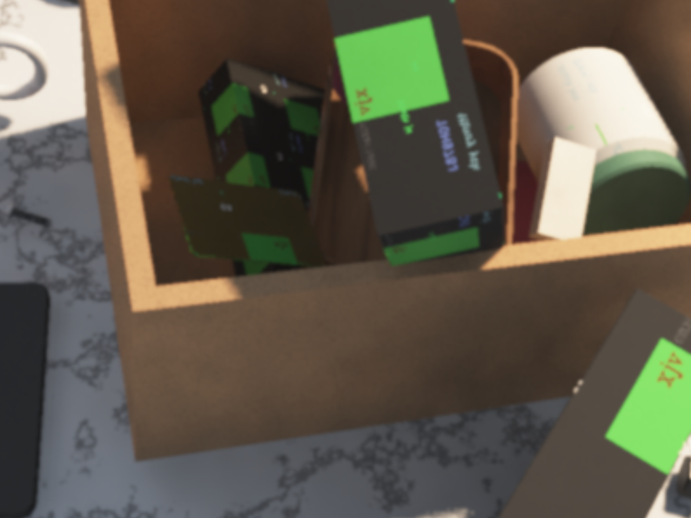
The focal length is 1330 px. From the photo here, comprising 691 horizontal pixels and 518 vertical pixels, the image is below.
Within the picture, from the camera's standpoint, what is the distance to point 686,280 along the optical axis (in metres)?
0.735

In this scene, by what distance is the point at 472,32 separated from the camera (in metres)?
0.903

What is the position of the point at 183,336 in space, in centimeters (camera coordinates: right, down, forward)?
(-8.1, 3.9, 66.6)

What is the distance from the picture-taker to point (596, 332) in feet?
2.514

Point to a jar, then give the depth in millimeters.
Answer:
(617, 132), 790 millimeters

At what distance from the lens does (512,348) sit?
75.9 cm

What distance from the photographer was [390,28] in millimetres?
624

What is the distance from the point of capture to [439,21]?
0.622m

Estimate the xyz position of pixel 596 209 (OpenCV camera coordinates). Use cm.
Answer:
(15.1, -3.0, 79.7)

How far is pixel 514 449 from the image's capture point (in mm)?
811

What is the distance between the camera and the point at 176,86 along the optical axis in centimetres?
88.6
